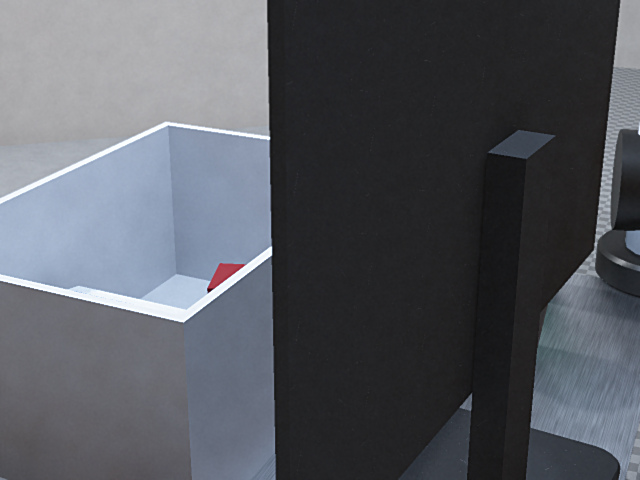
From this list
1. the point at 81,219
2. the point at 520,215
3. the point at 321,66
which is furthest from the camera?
the point at 81,219

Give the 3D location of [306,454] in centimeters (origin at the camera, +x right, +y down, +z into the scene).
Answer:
(-0.6, 10.3, 51.6)

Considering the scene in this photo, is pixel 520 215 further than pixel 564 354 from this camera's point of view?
No

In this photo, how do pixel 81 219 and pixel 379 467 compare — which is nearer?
pixel 379 467

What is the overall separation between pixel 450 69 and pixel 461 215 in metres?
0.098

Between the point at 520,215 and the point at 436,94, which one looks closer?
the point at 436,94

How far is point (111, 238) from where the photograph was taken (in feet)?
3.406

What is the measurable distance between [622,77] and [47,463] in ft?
4.885

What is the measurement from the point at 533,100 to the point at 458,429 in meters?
0.287

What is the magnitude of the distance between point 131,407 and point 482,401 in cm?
23.8

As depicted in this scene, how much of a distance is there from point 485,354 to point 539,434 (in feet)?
0.608

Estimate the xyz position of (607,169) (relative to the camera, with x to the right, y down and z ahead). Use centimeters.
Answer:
(40.1, -9.8, 149.5)

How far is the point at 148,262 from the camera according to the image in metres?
1.105

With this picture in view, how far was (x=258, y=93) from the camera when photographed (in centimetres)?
398.6

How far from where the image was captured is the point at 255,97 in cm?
398.9

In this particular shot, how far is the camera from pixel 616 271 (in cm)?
112.0

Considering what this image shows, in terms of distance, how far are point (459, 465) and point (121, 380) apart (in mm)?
268

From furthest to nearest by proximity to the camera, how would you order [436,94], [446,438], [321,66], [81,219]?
[81,219]
[446,438]
[436,94]
[321,66]

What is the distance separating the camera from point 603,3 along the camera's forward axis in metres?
0.824

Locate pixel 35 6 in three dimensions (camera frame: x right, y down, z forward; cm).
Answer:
(-97.0, -79.6, 366.2)

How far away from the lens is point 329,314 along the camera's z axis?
1.669ft

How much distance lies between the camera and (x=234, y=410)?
77.3 centimetres

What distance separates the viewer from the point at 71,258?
0.986 meters
